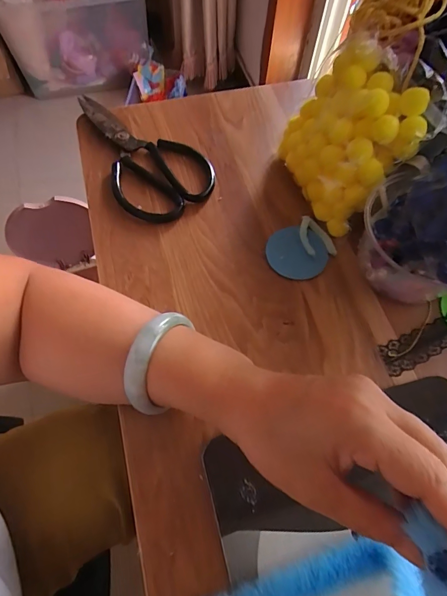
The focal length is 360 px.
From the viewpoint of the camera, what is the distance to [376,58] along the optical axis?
0.289 meters

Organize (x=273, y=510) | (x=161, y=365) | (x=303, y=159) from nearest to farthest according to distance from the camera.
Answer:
(x=161, y=365) < (x=273, y=510) < (x=303, y=159)

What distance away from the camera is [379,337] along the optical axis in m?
0.311

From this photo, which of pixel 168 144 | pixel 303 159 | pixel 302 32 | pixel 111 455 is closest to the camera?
pixel 111 455

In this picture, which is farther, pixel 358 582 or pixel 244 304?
pixel 244 304

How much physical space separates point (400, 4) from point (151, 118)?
0.252m

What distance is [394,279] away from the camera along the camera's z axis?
30.7 cm

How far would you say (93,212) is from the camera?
364 mm

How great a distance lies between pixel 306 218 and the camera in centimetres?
35.3

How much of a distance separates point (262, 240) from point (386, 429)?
0.745 ft

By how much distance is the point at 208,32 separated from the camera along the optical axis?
120.5cm

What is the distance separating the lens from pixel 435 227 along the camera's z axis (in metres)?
0.250

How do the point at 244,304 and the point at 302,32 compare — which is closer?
the point at 244,304

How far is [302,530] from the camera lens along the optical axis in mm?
247

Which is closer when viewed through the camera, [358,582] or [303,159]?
[358,582]

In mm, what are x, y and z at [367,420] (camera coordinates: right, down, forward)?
(63, 54, 159)

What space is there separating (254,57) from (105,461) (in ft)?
4.889

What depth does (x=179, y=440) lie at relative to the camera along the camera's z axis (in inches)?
10.48

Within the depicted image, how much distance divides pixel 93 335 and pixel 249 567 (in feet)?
0.599

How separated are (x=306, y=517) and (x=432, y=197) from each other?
0.784 ft

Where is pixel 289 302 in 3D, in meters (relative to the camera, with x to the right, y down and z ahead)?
(0.059, 0.004, 0.322)

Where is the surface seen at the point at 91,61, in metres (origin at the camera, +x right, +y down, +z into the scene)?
(-0.457, -0.818, 1.250)

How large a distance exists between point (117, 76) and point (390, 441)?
151.2 cm
